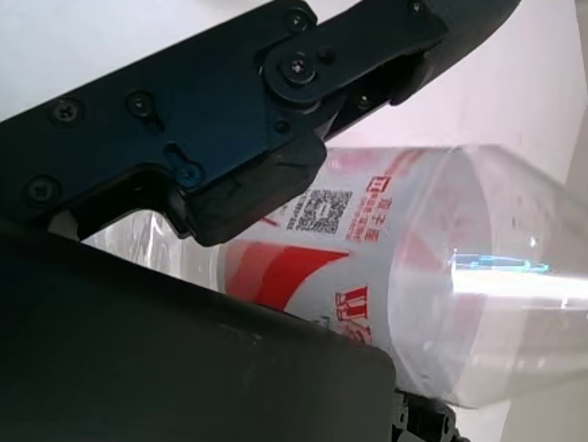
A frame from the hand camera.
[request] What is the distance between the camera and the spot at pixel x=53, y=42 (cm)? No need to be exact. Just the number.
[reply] 15
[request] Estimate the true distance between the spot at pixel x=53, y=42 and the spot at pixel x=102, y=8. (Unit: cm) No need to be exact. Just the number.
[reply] 2
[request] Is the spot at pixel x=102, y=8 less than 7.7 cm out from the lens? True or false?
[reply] False.
